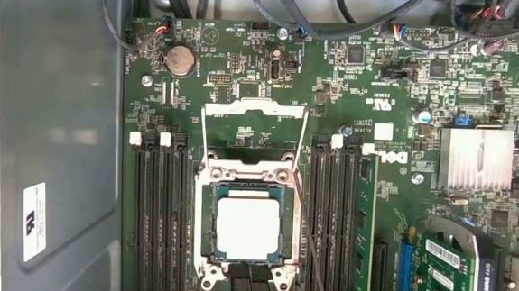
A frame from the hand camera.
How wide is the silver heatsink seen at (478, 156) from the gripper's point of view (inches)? About 1.9 inches, judging by the image.
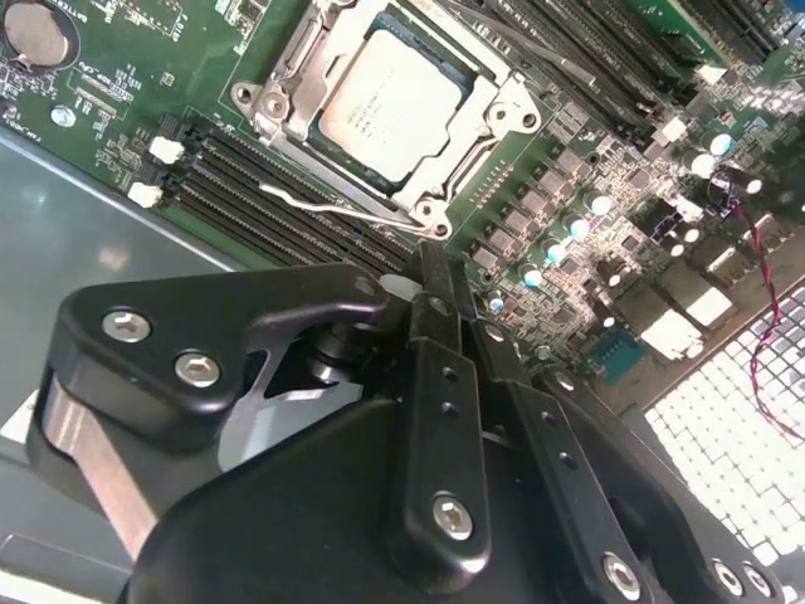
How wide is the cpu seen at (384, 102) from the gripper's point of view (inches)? About 1.7 inches, judging by the image.
